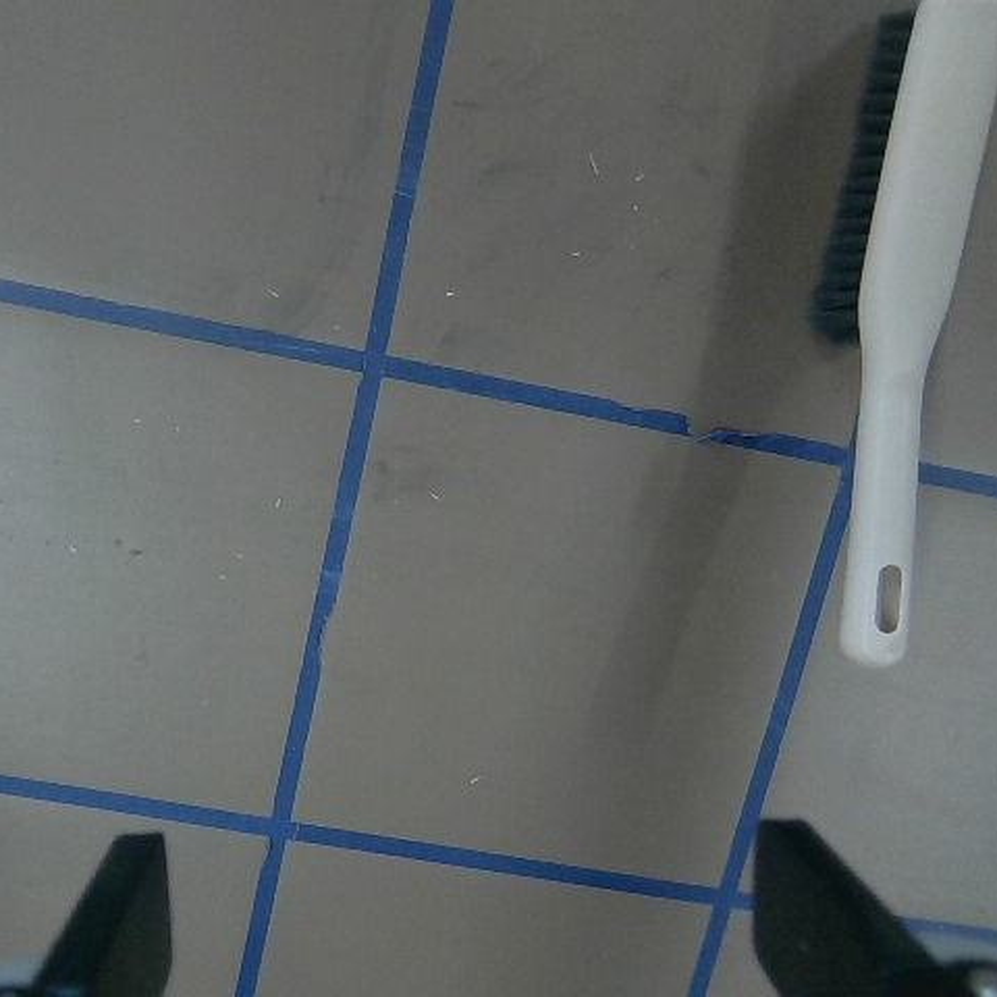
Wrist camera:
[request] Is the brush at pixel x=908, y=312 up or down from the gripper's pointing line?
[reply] Up
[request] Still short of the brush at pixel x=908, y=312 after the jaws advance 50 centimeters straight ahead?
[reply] No
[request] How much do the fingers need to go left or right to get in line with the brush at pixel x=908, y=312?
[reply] Right: 20.3 centimeters
